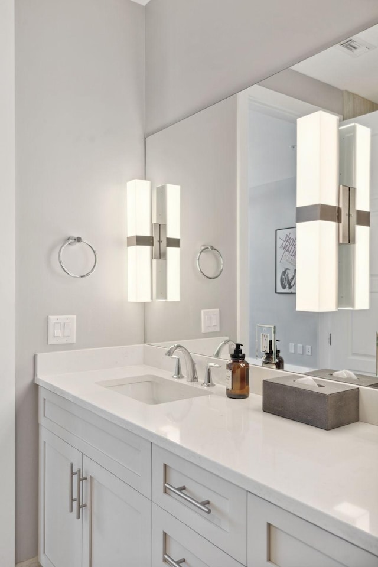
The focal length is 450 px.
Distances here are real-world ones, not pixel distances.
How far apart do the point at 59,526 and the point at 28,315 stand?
840 millimetres

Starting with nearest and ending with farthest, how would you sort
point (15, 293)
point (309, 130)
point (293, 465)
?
point (293, 465)
point (309, 130)
point (15, 293)

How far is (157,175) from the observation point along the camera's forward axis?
7.14 ft

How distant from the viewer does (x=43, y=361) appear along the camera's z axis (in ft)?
6.33

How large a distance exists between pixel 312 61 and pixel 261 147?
12.2 inches

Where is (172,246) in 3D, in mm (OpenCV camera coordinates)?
(-75, -171, 2078)

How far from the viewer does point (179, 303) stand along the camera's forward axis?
2041 mm

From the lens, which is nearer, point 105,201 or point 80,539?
point 80,539

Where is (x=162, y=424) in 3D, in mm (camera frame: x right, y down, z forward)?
(-73, 387, 1227)

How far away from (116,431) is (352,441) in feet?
2.21

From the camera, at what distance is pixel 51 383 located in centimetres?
178

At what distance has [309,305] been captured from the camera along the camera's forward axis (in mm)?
1401

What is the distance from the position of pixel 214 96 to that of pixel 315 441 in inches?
56.1

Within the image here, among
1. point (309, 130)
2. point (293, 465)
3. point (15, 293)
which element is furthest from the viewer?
point (15, 293)

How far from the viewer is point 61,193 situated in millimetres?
1996

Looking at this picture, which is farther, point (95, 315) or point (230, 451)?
point (95, 315)

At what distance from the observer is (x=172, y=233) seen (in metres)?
2.07

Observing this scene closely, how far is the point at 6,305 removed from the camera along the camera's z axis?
72.5 inches

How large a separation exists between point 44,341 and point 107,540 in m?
0.85

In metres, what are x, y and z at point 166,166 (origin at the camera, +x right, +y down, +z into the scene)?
(-0.10, -0.55, 2.12)

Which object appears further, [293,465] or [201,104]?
[201,104]

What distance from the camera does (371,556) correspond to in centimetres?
69

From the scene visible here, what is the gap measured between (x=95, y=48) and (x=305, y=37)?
1.08 meters
